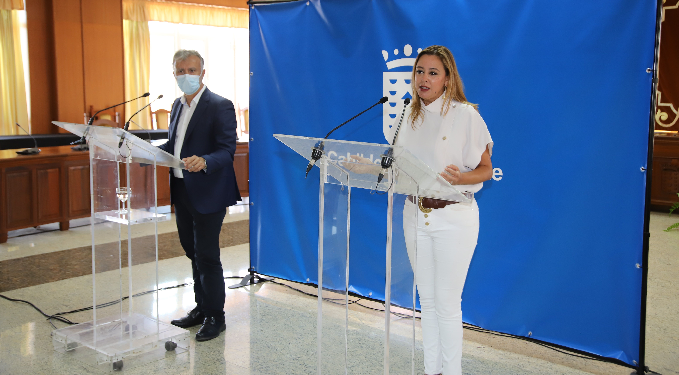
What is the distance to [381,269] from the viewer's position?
2.86 m

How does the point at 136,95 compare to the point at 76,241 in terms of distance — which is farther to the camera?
the point at 136,95

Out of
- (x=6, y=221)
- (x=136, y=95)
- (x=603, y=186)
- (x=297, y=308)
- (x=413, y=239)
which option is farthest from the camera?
(x=136, y=95)

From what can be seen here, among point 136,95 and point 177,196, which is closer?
point 177,196

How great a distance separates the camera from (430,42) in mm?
3080

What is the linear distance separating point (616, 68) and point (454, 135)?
3.57 ft

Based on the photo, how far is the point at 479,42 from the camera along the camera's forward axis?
2.92 m

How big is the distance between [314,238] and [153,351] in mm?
1319

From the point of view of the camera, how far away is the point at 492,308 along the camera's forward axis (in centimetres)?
305

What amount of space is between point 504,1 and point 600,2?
0.48m

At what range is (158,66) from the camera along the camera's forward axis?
32.8 ft

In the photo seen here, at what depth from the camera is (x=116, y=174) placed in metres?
2.73

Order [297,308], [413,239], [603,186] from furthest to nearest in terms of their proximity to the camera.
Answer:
[297,308] → [603,186] → [413,239]

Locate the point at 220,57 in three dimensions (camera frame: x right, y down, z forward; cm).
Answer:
(-248, -271, 1077)

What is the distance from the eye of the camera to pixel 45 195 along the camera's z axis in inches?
216

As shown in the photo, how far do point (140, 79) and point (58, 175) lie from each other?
4.45 meters

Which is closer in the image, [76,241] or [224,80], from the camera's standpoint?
[76,241]

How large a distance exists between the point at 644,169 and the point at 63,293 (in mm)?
3827

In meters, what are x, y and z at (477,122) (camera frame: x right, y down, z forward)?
(0.56, -0.26, 2.08)

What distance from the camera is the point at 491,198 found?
2994 millimetres

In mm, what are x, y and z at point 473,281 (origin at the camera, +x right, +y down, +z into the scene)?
(805, 563, 3102)

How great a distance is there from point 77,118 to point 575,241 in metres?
7.50

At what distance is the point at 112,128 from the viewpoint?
2498mm
